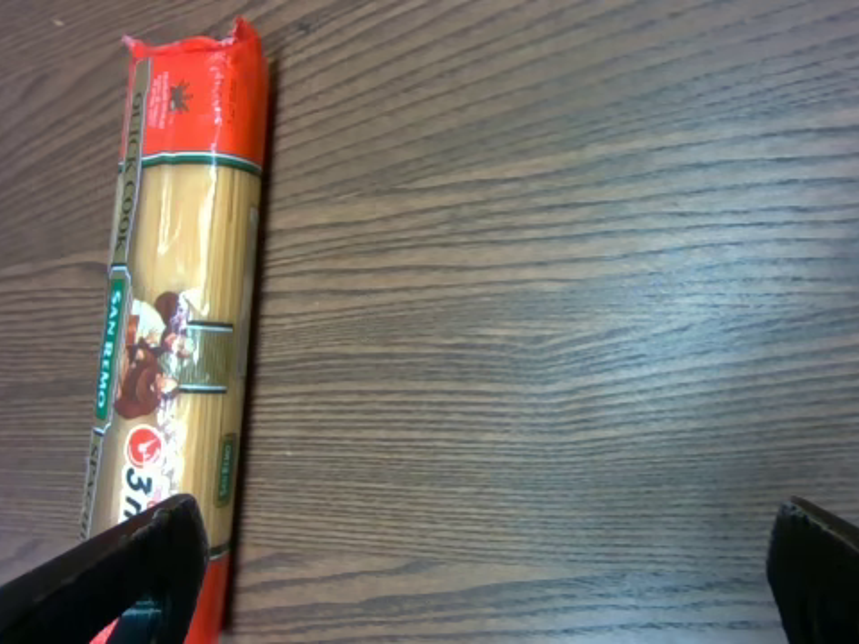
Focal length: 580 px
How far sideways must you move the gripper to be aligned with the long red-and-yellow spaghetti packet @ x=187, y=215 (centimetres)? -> Left by 13.5cm
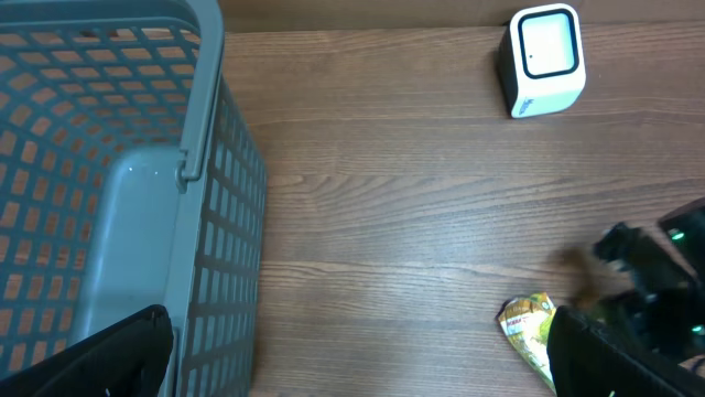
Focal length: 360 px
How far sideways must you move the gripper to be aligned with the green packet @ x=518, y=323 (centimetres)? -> Right by 19.1cm
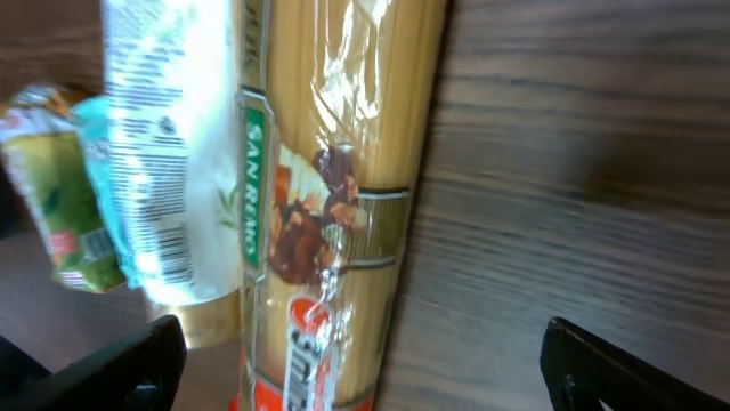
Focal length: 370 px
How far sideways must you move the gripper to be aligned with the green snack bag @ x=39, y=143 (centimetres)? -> Left by 19.7cm
